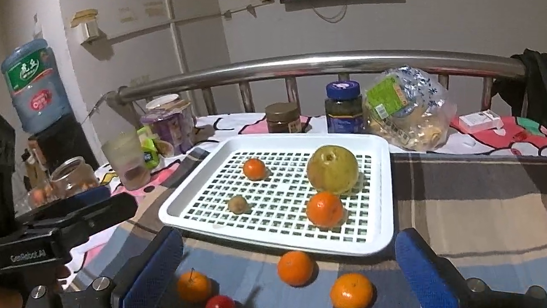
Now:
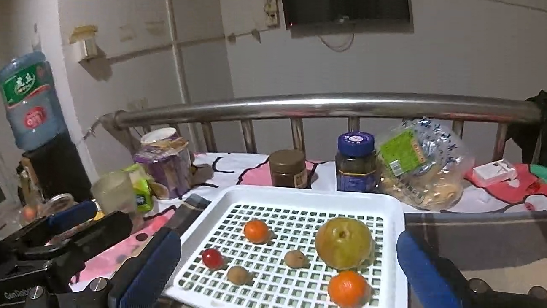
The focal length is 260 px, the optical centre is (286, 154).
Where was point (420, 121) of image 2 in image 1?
[401, 68]
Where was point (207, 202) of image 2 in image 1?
[209, 153]
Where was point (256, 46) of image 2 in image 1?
[252, 21]
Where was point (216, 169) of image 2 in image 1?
[217, 128]
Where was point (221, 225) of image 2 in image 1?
[222, 170]
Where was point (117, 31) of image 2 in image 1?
[117, 13]
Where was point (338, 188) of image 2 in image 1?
[329, 132]
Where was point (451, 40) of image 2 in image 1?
[443, 9]
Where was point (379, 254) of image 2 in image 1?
[367, 184]
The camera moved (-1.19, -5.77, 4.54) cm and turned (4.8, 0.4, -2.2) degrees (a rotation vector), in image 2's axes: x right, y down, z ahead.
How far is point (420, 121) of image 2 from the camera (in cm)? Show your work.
Same point in image 1: (401, 68)
Lens distortion: too large to triangulate
Estimated depth ≈ 39.4 cm
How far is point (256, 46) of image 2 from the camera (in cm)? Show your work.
Same point in image 1: (252, 21)
Lens distortion: too large to triangulate
Estimated depth ≈ 167.2 cm
